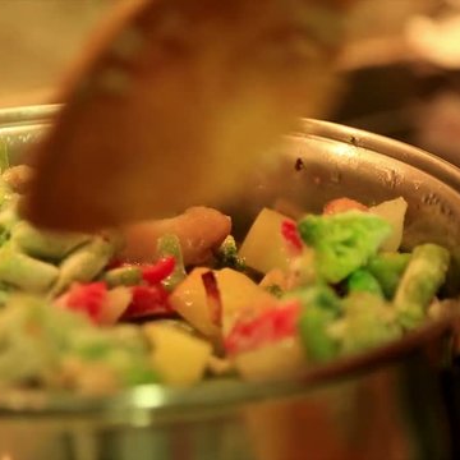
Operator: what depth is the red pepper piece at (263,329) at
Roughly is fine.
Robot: Somewhere near 43 cm.
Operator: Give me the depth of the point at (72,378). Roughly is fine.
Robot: I'd estimate 38 cm.
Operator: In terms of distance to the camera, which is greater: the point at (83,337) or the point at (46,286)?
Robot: It would be the point at (46,286).
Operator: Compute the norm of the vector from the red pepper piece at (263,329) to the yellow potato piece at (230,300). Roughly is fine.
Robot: roughly 4 cm
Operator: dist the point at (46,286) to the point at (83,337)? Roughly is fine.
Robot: Straight line: 9 cm.
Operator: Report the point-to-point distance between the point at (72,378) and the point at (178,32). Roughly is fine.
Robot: The distance is about 9 cm.
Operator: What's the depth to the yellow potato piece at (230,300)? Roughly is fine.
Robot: It's about 47 cm away.
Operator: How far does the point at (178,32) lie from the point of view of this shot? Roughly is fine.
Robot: The camera is 41 cm from the point at (178,32).
